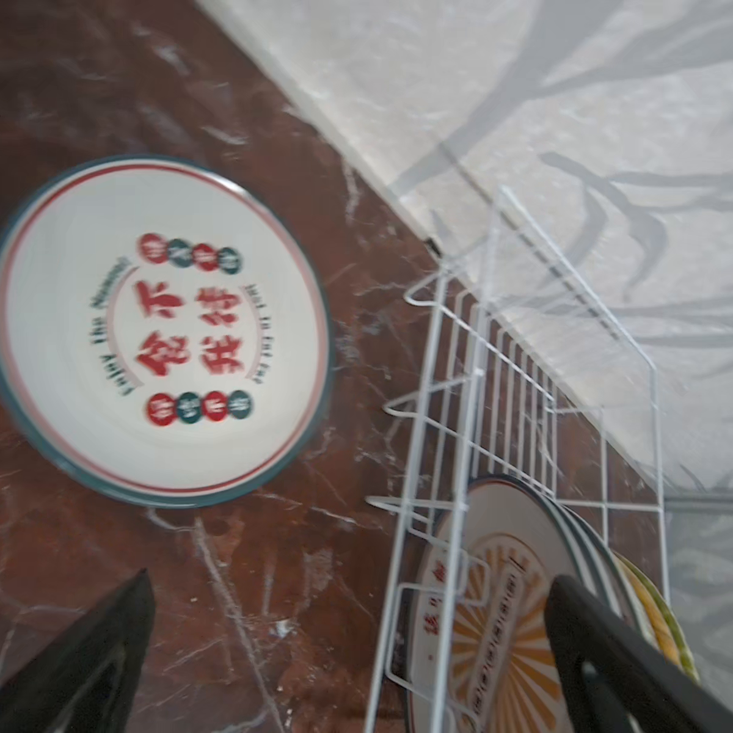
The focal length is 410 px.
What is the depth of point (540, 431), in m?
0.53
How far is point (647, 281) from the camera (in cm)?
46.1
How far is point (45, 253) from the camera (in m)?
0.21
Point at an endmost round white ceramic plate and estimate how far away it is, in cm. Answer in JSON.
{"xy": [156, 316], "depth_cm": 24.9}
